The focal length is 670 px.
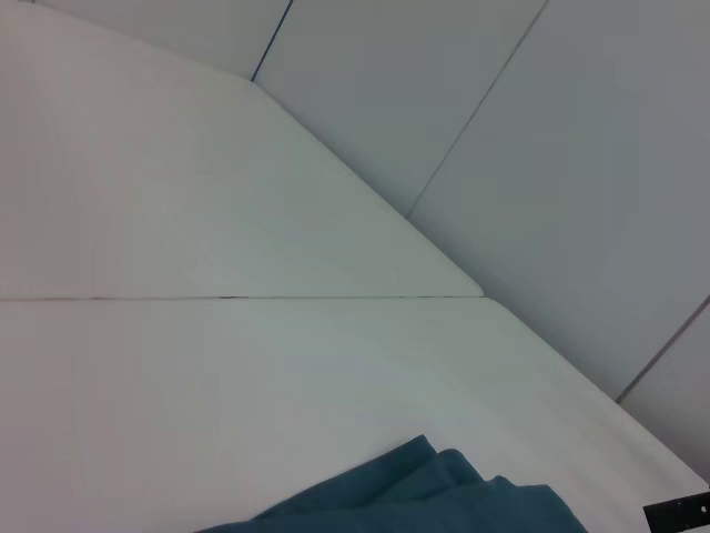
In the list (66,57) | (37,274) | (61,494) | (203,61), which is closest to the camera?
(61,494)

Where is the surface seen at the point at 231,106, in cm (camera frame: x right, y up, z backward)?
(-17.1, 24.3, -100.0)

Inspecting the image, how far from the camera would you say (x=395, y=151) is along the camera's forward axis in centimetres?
102.9

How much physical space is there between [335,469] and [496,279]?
0.56 meters

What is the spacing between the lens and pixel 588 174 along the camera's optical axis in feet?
2.79

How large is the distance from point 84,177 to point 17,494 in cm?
33.6

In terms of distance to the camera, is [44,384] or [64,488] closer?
[64,488]

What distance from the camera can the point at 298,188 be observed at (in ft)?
2.78

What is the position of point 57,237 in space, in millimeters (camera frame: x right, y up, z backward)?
(-202, 23, -475)

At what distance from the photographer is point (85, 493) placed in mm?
313

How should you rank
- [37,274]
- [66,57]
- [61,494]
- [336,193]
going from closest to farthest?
1. [61,494]
2. [37,274]
3. [66,57]
4. [336,193]

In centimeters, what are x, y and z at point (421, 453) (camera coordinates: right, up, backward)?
(5.1, -12.7, -47.0)

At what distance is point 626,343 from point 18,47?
30.40 inches

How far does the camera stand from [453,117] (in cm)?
96.7

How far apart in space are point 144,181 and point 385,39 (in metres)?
0.55

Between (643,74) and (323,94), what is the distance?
500mm

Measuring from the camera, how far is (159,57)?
1006 millimetres

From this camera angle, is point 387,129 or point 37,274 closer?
point 37,274

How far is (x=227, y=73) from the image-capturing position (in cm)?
115.0

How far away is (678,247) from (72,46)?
2.498 ft

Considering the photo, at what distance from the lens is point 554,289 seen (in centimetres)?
87.6

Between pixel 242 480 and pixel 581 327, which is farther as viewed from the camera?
pixel 581 327

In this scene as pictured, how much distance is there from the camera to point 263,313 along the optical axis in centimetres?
53.7
